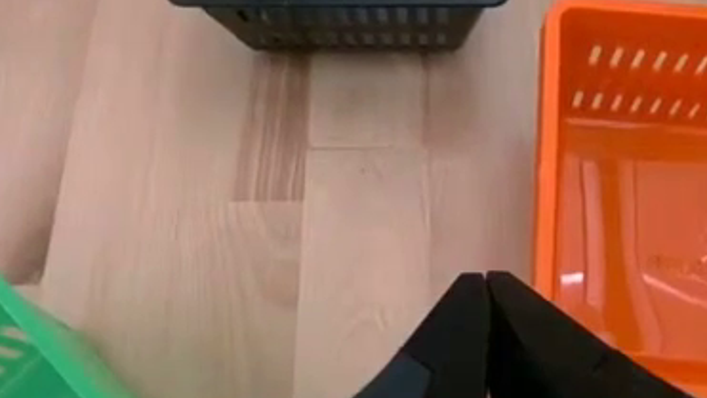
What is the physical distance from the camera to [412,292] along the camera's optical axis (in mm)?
217

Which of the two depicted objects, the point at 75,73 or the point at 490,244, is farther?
the point at 75,73

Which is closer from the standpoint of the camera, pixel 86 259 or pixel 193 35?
pixel 86 259

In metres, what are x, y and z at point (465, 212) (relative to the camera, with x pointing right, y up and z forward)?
(0.041, -0.005, 0.223)

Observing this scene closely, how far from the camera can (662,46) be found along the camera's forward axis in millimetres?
182

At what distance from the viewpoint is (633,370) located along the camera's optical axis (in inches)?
2.62

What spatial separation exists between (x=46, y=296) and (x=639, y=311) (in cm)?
20.7

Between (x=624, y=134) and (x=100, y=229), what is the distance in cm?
19.6

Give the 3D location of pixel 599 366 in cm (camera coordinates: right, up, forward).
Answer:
(2.8, -1.9, 6.8)

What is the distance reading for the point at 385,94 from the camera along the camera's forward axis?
0.24 metres

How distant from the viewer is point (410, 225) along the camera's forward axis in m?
0.22

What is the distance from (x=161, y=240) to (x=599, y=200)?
159mm

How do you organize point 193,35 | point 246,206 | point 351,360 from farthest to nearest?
point 193,35 > point 246,206 > point 351,360

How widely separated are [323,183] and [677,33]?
129 millimetres

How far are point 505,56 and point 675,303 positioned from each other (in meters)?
0.11

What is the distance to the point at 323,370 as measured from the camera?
21.3 cm

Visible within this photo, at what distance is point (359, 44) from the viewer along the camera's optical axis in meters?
0.23

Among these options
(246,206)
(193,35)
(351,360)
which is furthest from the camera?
(193,35)

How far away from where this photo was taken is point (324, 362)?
21.3 centimetres

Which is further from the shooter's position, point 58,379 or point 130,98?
point 130,98

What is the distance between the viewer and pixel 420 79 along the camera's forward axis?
0.792 feet

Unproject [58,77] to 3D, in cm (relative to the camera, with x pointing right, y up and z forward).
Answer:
(-11.7, 4.9, 26.0)

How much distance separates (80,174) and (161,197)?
0.03 metres
